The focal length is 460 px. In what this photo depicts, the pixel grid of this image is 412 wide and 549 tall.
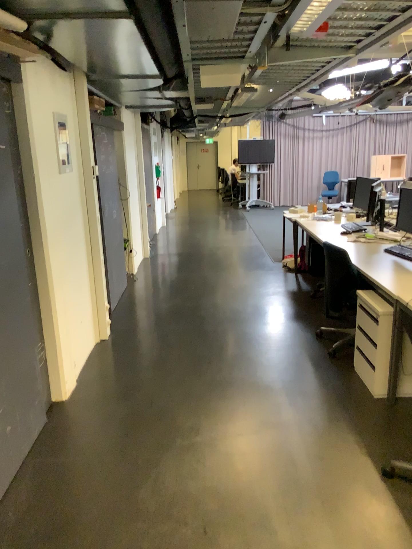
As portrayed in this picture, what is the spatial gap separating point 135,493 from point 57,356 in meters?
1.10

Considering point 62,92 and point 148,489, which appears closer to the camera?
point 148,489

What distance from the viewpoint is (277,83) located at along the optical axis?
3.71m

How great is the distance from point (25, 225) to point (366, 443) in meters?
2.26

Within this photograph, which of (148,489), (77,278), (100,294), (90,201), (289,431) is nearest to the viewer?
(148,489)

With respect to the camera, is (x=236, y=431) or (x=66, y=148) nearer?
(x=236, y=431)

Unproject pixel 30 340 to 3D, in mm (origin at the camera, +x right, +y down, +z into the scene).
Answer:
(-994, 412, 2586)

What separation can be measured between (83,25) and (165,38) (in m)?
0.66

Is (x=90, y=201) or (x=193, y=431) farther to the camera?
(x=90, y=201)

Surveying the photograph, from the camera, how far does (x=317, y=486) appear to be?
7.32 feet

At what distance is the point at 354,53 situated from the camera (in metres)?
2.58

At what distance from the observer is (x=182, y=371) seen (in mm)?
3469

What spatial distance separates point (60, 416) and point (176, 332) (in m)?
1.53

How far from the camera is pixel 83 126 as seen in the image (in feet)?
12.2

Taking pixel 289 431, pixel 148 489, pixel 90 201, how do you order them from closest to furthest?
pixel 148 489 < pixel 289 431 < pixel 90 201

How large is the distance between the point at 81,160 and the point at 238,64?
5.36 ft

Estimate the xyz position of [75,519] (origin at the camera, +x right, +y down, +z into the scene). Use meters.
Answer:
(-0.59, 1.14, 2.07)

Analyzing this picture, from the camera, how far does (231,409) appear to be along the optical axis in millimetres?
2916

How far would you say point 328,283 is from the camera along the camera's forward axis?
368 cm

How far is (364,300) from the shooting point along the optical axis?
9.86ft

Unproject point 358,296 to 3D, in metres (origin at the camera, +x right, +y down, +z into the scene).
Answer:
(1.05, 0.19, 3.11)

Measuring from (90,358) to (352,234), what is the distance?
266 centimetres

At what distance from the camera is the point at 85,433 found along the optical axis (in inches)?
107
